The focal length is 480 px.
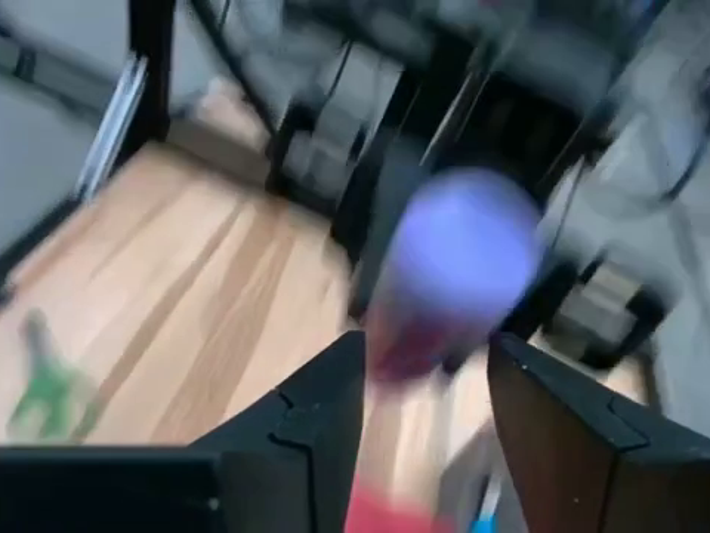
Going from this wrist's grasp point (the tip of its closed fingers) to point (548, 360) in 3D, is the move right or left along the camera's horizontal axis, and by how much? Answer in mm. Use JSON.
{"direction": "right", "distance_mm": 18}

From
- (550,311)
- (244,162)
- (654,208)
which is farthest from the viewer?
(654,208)

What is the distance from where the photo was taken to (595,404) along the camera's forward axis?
67 millimetres

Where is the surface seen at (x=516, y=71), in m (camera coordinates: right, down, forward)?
(0.065, -0.078, 0.189)

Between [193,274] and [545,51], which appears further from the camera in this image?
[193,274]

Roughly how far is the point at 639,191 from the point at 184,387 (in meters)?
3.294

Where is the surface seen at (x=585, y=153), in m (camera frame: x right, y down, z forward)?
(0.099, -0.049, 0.201)

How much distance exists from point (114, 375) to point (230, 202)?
0.822 feet

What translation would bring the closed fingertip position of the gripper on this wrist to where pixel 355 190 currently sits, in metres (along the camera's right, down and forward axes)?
(-0.017, -0.052, 0.102)

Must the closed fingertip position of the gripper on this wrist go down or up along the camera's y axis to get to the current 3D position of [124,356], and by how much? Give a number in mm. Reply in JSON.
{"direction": "down", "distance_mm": 62}

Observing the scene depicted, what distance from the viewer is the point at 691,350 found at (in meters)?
2.182

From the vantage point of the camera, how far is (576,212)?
8.476 feet

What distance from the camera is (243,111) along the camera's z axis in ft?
2.301

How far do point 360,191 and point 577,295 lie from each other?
0.344 feet

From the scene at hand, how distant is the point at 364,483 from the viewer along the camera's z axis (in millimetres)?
442

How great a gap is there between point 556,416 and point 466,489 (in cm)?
45.1

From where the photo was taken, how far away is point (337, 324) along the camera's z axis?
1.776 feet

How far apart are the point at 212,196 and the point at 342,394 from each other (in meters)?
0.560

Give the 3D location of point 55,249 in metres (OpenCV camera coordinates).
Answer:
(-0.294, -0.017, 0.490)

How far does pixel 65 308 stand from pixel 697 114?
5.446 meters

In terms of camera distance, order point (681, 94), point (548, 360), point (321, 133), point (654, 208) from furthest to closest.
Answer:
point (681, 94) > point (654, 208) > point (321, 133) > point (548, 360)

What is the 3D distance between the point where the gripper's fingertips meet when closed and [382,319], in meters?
0.028

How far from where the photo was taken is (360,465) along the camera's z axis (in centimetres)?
45.2

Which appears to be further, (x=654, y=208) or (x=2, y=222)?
(x=654, y=208)

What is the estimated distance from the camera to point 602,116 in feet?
0.618

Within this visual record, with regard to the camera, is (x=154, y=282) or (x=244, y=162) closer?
(x=154, y=282)

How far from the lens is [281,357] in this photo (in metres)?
0.495
